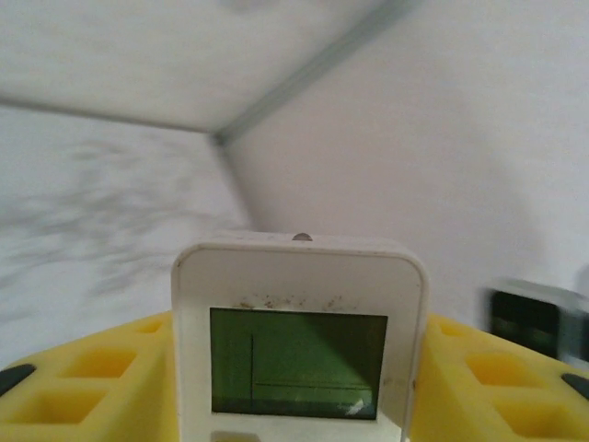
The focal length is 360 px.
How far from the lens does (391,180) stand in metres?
0.692

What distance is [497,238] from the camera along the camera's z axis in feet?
2.042

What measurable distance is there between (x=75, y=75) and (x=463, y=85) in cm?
60.5

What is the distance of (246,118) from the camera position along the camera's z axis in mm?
803

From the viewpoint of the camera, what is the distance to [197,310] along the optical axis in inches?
2.87

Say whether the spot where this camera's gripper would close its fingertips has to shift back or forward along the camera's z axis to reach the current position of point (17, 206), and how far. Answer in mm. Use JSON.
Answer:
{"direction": "forward", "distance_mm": 313}

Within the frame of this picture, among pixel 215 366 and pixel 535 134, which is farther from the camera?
pixel 535 134

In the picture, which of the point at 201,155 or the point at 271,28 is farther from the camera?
the point at 201,155

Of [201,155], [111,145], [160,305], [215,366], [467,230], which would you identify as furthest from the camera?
[201,155]

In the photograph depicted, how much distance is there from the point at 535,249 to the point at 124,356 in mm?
690

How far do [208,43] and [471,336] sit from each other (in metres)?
0.566

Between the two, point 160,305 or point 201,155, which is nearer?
point 160,305

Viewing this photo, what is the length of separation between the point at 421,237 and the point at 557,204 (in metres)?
0.220

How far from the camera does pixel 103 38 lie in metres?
0.437

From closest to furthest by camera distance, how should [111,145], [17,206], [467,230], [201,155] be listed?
[17,206], [111,145], [467,230], [201,155]

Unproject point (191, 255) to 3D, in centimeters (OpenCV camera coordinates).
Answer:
(-2.0, 0.7, 7.1)

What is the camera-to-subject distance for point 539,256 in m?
0.598

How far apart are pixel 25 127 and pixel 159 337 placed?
517mm

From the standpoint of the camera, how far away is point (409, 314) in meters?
0.073

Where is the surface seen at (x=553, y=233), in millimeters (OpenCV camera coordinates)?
(428, 23, 587)

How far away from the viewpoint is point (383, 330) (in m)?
0.073

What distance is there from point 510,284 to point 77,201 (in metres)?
0.493

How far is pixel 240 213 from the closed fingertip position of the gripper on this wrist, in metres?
0.678

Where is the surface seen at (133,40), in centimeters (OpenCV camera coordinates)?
(-20.7, -23.2, 46.4)

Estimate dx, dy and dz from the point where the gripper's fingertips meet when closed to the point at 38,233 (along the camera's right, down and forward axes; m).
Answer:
(-0.297, -0.013, 0.319)

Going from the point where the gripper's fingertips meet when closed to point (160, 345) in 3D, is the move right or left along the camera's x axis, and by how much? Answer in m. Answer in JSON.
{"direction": "left", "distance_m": 0.028}

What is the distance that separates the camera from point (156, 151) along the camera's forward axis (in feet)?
2.091
